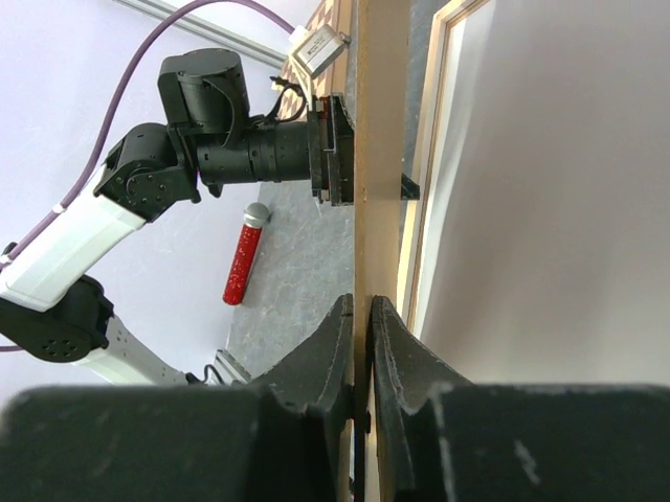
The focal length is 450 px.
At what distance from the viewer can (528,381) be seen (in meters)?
0.30

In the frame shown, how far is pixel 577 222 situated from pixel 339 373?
26.8cm

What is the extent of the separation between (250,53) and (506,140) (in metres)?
0.89

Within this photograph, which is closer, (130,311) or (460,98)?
(460,98)

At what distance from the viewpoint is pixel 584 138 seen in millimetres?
300

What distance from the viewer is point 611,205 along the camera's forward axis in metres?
0.27

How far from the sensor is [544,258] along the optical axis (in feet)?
1.02

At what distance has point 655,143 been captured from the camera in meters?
0.26

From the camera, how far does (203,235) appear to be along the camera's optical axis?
42.00 inches

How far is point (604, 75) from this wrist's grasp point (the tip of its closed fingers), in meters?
0.27

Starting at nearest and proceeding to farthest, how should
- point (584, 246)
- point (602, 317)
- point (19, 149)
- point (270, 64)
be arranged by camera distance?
point (602, 317) < point (584, 246) < point (19, 149) < point (270, 64)

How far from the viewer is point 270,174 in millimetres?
430

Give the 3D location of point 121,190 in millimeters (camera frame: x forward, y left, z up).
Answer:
(423, 192, 54)

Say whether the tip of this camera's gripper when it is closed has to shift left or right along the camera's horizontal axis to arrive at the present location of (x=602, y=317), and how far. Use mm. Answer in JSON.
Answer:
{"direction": "right", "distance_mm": 154}

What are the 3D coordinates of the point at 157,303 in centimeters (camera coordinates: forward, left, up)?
(104.0, 39.5, -11.9)

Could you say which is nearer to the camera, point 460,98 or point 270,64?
point 460,98

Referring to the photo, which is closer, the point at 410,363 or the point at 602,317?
the point at 410,363

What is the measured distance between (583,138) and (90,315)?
54.8 centimetres

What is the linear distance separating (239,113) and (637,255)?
1.052 ft

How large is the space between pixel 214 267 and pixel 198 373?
25.5cm

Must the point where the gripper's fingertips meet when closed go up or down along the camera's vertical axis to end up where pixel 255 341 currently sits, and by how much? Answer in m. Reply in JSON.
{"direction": "down", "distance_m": 0.152}

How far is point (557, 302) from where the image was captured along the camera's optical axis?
0.29m

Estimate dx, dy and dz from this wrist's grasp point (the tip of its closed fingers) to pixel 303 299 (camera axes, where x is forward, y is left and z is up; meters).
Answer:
(0.546, 0.057, -0.057)

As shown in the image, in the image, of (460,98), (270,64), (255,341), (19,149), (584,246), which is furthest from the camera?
(270,64)

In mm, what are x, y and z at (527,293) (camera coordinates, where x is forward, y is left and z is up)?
(319, -140, -31)

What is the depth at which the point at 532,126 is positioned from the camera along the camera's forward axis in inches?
13.62

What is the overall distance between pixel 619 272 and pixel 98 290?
57.5 cm
